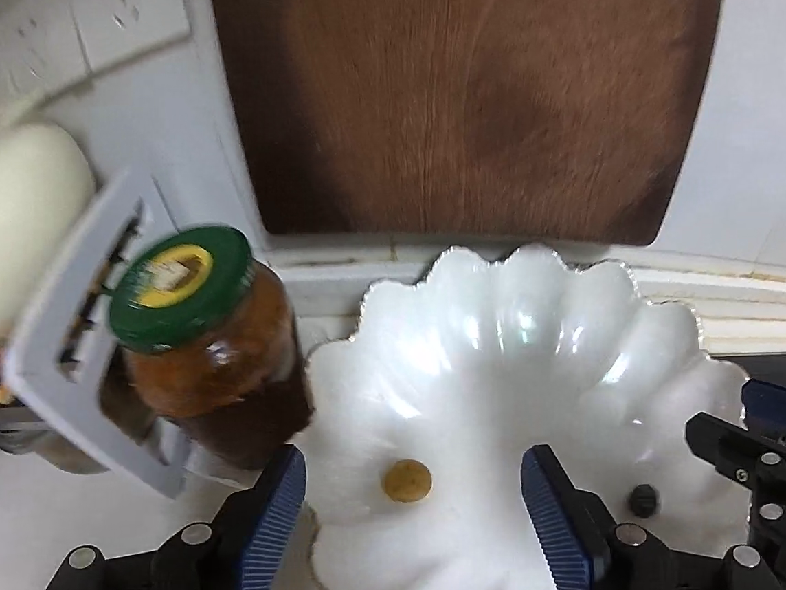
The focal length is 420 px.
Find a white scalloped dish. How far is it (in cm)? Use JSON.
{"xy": [508, 358], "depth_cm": 30.6}
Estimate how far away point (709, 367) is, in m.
0.24
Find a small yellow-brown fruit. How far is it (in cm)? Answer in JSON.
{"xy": [408, 480], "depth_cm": 23.7}
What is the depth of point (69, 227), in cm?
18.3
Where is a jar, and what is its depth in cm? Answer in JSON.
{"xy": [209, 351], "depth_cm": 18.1}
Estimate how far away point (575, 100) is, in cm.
18.8
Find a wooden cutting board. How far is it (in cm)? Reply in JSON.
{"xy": [466, 56], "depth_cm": 17.5}
